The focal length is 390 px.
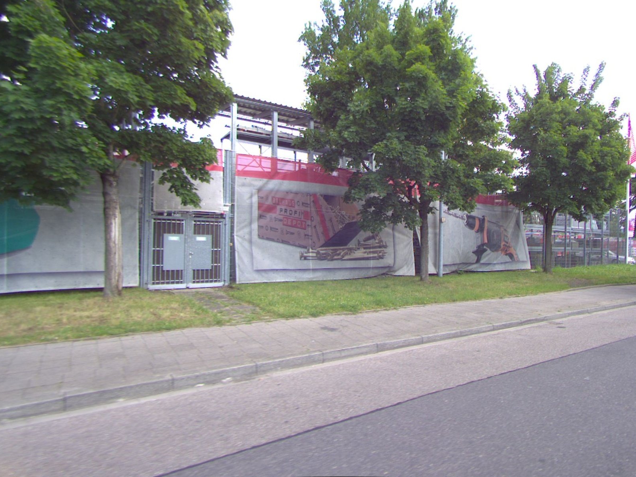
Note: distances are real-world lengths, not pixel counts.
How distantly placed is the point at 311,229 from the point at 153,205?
5.00 meters

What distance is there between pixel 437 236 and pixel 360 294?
8108 millimetres

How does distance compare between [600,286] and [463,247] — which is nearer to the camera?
[600,286]

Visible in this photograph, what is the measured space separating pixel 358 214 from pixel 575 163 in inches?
349

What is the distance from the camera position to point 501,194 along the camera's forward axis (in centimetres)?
1780

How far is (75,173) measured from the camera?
23.3 feet

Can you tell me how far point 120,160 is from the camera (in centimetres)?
904

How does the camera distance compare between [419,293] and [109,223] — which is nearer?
[109,223]

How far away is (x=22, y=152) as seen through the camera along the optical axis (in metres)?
6.44

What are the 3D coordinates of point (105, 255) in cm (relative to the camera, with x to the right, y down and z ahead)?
(-540, 42, 1037)

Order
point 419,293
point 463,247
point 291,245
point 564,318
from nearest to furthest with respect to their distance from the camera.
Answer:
1. point 564,318
2. point 419,293
3. point 291,245
4. point 463,247

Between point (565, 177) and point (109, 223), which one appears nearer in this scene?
point (109, 223)

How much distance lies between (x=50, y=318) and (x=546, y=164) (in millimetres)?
17183

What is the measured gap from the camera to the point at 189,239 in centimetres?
1191

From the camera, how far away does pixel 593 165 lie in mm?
16225

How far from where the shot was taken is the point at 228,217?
12.6 m

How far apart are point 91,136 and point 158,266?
195 inches

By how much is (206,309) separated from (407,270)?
1022 cm

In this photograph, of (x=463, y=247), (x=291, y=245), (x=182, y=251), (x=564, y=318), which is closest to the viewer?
(x=564, y=318)

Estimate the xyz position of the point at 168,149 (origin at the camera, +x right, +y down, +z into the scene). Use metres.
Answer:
(-3.47, -2.01, 9.42)

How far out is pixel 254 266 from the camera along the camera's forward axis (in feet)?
41.4

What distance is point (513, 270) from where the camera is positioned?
17124 mm

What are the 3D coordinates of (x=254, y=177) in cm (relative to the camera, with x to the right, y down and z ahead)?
(-204, -188, 1284)
